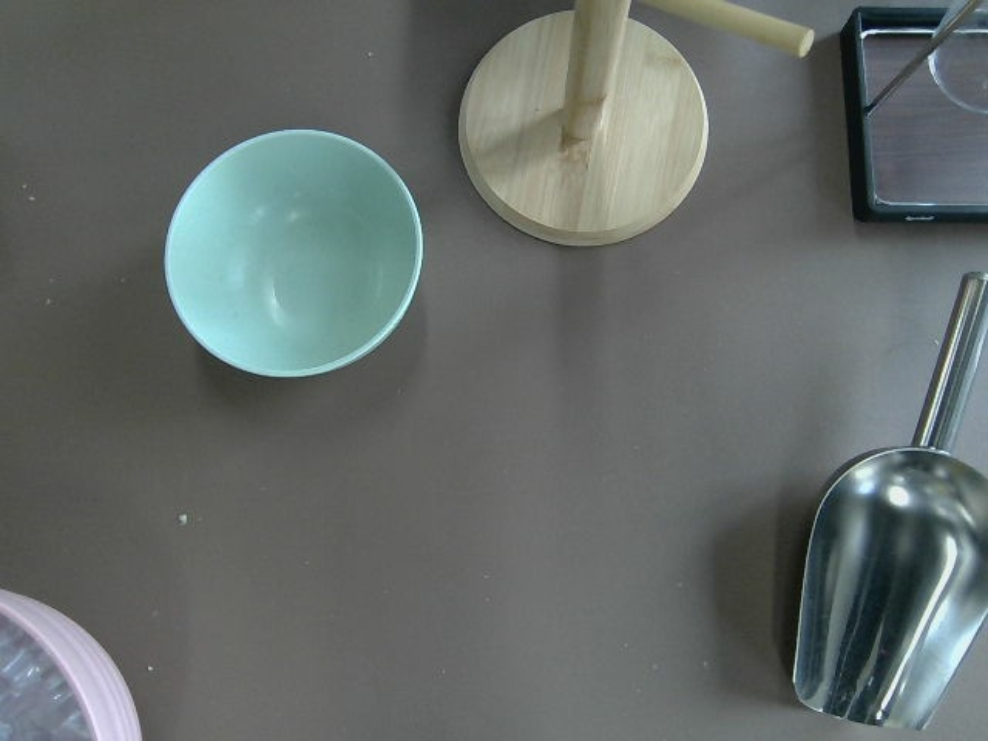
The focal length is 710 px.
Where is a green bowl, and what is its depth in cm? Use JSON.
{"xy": [294, 247], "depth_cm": 41.8}
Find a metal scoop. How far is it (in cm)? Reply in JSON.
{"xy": [893, 609], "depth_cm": 36.2}
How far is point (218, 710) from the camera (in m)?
0.385
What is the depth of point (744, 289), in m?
0.420
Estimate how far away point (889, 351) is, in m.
0.412
